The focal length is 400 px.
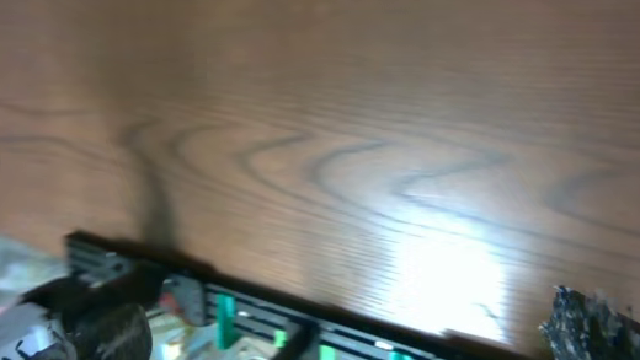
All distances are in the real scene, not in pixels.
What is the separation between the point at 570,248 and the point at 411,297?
16.1 cm

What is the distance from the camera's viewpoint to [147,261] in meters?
0.584

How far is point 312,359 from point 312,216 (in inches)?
7.16

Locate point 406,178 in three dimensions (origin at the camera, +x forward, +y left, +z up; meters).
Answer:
(0.394, -0.087, 0.001)

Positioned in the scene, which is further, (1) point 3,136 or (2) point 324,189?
(1) point 3,136

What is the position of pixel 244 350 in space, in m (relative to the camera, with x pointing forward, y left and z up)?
(0.536, 0.102, -0.231)

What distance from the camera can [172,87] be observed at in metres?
0.512

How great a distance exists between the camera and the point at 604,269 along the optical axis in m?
0.327

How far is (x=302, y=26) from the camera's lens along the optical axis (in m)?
0.412

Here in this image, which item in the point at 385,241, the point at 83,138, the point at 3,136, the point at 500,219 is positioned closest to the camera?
the point at 500,219

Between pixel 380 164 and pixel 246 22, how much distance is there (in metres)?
0.213

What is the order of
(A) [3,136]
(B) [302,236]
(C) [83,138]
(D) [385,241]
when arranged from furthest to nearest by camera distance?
(A) [3,136], (C) [83,138], (B) [302,236], (D) [385,241]

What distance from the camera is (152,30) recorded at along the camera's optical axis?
0.507 metres

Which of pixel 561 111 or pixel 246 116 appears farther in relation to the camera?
pixel 246 116

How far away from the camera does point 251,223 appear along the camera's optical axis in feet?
1.638

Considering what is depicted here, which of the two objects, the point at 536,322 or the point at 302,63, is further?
the point at 302,63

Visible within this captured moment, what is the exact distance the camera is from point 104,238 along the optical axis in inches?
25.57

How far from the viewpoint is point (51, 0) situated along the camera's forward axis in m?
0.583

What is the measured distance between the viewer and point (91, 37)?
0.561m

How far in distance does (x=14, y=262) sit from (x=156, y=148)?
1.655 ft

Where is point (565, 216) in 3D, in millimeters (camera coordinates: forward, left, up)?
(334, -213, -32)

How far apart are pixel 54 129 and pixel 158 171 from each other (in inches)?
8.86

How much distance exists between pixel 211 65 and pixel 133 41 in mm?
130
